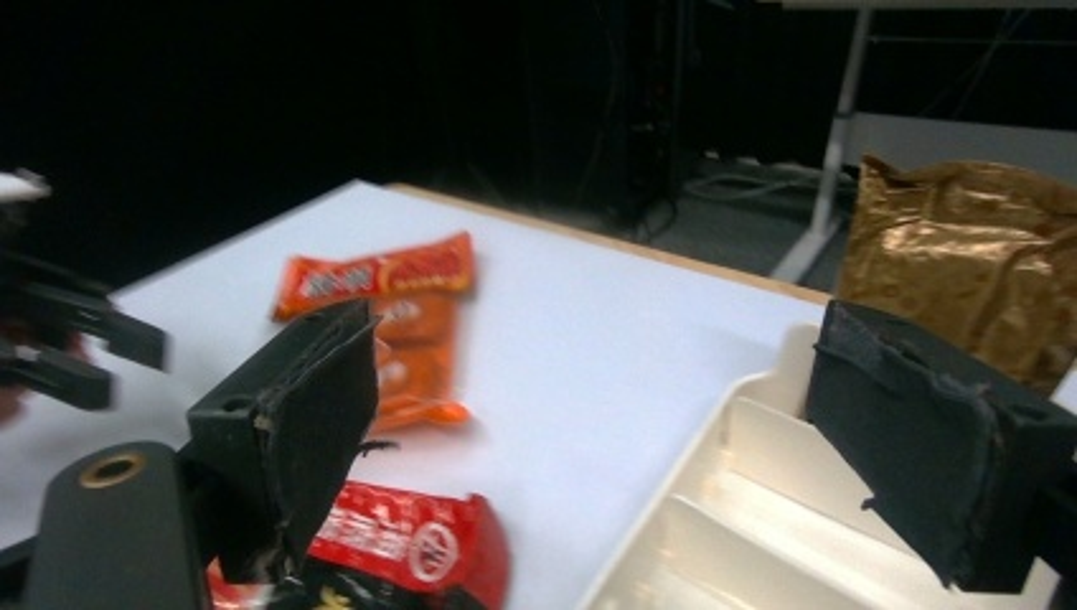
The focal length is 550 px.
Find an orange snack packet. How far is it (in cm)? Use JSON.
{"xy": [425, 268], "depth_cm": 52.9}
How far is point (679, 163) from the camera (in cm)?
176.0
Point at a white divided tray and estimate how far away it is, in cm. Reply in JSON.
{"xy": [821, 545], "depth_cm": 27.9}
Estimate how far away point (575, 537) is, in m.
0.30
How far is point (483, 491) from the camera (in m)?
0.33
